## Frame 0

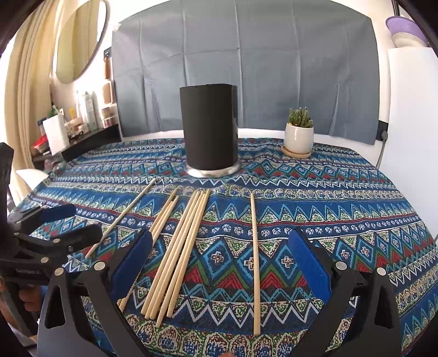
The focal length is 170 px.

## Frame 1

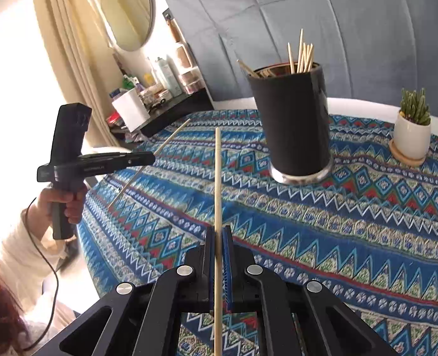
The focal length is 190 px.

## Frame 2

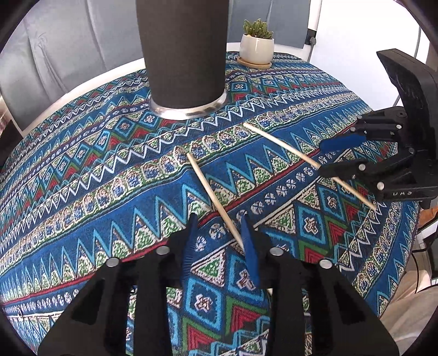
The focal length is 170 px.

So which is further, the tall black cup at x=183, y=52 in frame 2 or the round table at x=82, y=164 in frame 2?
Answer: the round table
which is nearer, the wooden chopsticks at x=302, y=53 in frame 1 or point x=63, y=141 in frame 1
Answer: point x=63, y=141 in frame 1
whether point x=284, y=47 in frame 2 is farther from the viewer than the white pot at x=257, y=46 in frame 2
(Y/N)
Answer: Y
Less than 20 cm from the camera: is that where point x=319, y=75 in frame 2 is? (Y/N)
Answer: N
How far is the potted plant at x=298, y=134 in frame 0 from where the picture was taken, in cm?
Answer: 35.3 cm
